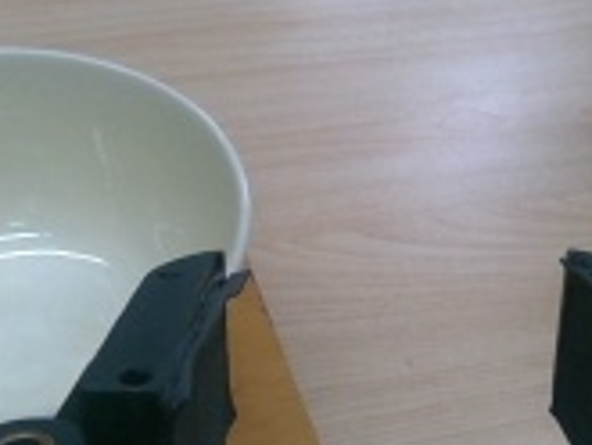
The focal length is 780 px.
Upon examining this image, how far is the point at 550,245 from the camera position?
279 mm

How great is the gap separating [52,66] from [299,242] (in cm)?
9.9

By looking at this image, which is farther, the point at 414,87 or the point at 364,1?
the point at 364,1

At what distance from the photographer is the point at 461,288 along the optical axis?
260 millimetres

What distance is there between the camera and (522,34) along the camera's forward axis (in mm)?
384

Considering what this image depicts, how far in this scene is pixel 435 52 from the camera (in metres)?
0.36

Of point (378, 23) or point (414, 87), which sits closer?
point (414, 87)

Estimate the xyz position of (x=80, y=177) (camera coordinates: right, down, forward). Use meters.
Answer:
(-0.062, -0.013, 0.226)

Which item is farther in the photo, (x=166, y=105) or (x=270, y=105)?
(x=270, y=105)

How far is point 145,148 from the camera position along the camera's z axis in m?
0.21

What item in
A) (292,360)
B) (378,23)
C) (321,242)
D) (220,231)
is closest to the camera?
(220,231)

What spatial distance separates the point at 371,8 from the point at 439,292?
18.2 cm

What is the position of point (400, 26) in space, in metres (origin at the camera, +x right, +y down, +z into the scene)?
(0.050, -0.093, 0.377)

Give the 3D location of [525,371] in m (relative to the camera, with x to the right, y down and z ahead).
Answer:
(0.071, 0.046, 0.238)

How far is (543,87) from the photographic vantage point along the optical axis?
13.86 inches

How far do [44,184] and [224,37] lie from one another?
0.499 ft

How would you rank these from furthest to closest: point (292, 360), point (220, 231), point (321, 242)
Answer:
point (321, 242)
point (292, 360)
point (220, 231)

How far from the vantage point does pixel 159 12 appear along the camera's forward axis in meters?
0.36

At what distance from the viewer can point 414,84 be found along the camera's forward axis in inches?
13.52

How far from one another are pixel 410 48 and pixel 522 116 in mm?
63

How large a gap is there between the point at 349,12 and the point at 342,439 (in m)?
0.23

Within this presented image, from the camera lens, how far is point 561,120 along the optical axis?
0.34 metres

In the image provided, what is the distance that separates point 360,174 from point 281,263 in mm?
57
